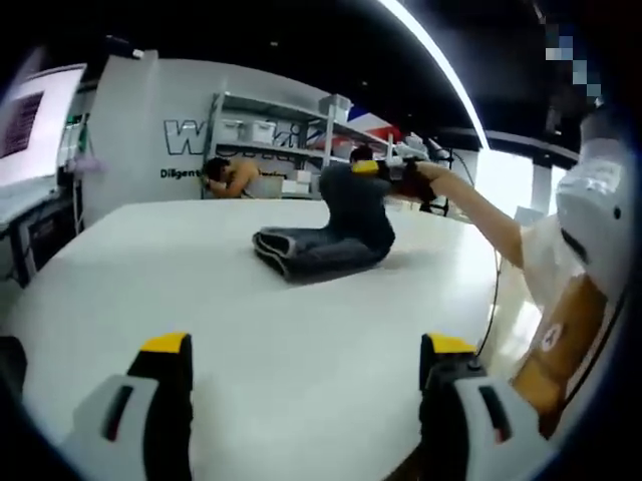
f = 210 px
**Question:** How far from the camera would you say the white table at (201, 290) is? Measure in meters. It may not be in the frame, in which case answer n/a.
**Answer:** 0.23 meters

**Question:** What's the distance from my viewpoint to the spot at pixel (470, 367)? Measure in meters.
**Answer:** 0.06 meters

